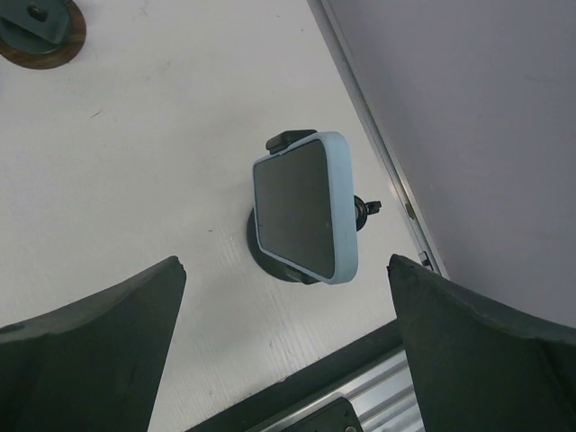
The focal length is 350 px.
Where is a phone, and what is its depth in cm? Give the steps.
Position in the image: (304, 213)
Edge pixels: (300, 141), (309, 274)
Size in the image = √((309 - 300)² + (274 - 141)²) = 133 px
Physical size ≈ 7.4 cm
Distance from the camera = focal length · physical size / size in the image = 350 · 7.4 / 133 = 19.5 cm
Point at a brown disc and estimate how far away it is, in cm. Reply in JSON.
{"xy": [50, 60], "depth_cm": 36.8}
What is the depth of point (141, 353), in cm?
10.7
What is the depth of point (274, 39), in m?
0.43
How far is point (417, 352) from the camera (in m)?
0.12
